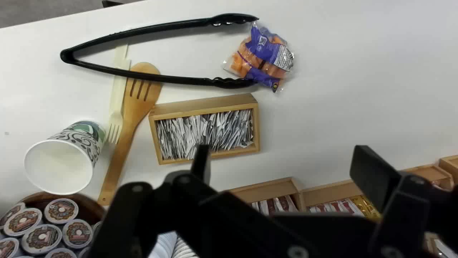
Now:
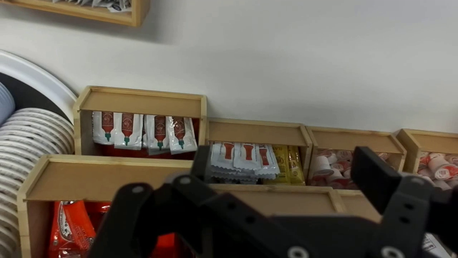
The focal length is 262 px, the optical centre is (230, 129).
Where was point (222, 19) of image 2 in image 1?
[294, 128]
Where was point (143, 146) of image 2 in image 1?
hidden
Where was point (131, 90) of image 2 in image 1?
[245, 186]
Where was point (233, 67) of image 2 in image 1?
[306, 153]
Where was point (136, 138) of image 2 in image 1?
hidden
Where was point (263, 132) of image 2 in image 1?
[339, 190]
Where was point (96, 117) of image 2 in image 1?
hidden
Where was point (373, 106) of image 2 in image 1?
[410, 149]
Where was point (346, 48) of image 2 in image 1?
[375, 120]
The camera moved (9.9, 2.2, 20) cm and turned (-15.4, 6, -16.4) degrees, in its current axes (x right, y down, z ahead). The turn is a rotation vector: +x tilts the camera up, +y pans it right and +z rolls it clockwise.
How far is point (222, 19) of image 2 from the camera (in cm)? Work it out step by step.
Same point in image 1: (294, 128)
Lens distortion: small
Without the rotation = (294, 128) rotated by (15.4, -6, 16.4) degrees = (275, 72)
Shift in x = 275 − 222 = 53 px
Pixels from centre = 275 − 230 = 45 px
Depth = (focal length × move right − pixels from centre × move ahead) ÷ shift = (262 × 9.9 − 45 × 20) ÷ 53 = (2593.8 − 900) ÷ 53 = 1693.8 ÷ 53 = 32.0 cm
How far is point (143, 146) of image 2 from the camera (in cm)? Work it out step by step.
Same point in image 1: hidden, so can't triangulate
Depth by eye ≈ 38.6 cm
